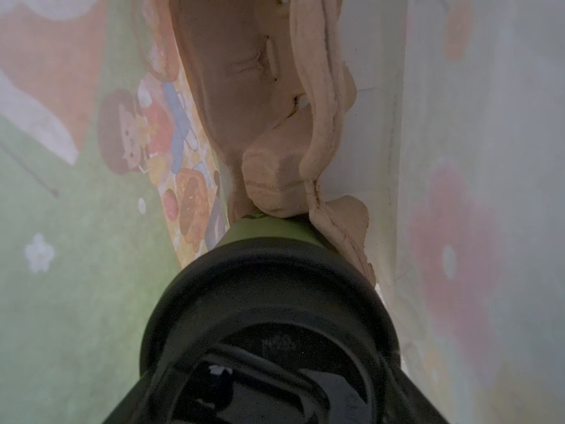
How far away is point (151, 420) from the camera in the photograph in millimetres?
70

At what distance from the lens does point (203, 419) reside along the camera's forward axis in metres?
0.076

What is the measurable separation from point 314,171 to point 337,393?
0.233 feet

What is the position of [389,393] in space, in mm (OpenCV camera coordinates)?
(28, 45, 75)

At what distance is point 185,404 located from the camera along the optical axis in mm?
74

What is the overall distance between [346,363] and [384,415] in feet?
0.055

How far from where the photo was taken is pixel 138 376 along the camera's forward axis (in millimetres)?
177

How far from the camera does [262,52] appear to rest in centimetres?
15.3

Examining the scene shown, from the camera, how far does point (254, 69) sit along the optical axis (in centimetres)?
15.4

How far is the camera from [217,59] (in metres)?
0.146

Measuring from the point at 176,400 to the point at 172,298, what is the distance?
2.4 centimetres

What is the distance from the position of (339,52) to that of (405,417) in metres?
0.097

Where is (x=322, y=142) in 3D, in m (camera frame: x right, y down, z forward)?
(0.015, -0.024, 0.104)

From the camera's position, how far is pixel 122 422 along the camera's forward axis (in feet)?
0.203

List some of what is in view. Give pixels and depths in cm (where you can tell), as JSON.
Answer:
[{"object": "carrier", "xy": [250, 72], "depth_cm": 15.4}, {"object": "cup", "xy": [268, 297]}]
